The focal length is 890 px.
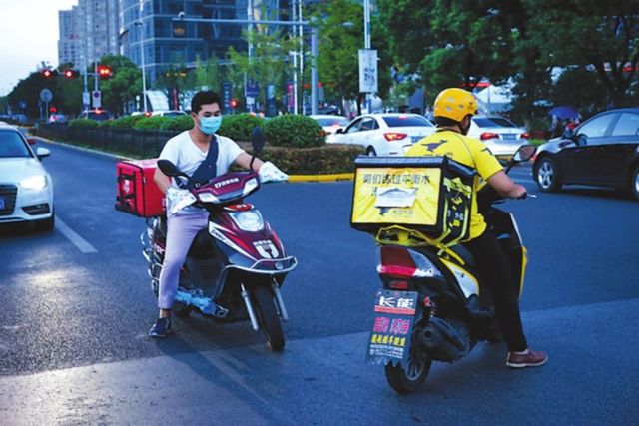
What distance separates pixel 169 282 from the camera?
6.10 meters

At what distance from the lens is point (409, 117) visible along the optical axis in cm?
2483

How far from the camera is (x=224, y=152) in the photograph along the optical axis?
20.5 ft

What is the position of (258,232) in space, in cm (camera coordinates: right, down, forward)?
(-41, 13, 591)

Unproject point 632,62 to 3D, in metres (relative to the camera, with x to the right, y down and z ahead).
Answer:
(10.88, -5.24, 30.95)

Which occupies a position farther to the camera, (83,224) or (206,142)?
(83,224)

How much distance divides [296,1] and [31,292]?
147ft

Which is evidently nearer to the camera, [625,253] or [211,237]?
[211,237]

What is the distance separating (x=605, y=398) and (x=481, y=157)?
4.83 feet

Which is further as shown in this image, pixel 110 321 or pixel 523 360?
pixel 110 321

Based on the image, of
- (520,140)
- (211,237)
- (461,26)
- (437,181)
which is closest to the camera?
(437,181)

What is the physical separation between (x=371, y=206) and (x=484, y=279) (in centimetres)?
86

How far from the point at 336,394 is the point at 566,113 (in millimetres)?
32435

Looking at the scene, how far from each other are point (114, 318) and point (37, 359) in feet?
3.80

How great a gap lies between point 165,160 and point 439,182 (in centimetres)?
193

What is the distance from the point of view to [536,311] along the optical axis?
6.96 metres

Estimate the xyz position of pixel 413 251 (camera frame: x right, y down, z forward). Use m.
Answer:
(0.50, 0.21, 4.74)

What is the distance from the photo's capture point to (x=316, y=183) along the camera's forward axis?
65.8ft

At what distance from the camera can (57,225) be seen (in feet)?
41.9

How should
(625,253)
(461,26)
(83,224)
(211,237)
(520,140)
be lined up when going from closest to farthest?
(211,237), (625,253), (83,224), (520,140), (461,26)

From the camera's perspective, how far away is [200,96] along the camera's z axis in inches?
243

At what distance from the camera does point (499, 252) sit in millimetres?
5070

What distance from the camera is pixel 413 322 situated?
465cm
